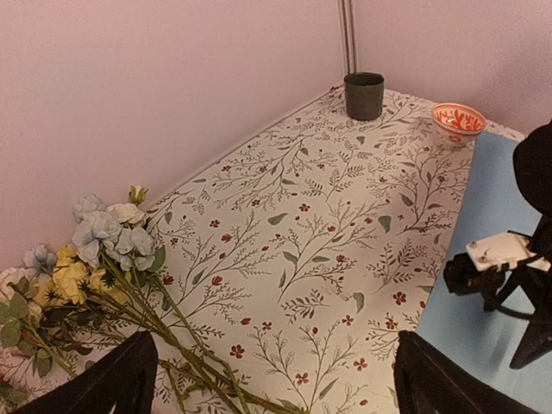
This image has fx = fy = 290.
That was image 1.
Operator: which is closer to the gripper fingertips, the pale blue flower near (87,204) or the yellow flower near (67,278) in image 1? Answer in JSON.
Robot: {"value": "yellow flower"}
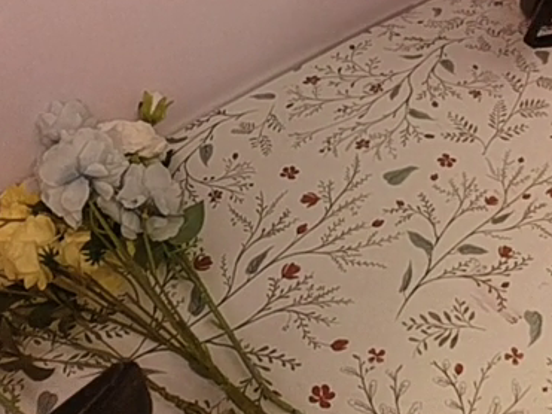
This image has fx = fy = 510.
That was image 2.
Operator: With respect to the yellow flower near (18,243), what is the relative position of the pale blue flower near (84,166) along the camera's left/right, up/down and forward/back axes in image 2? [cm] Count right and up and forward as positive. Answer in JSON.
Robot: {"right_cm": 6.6, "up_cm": 6.3, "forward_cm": 0.2}
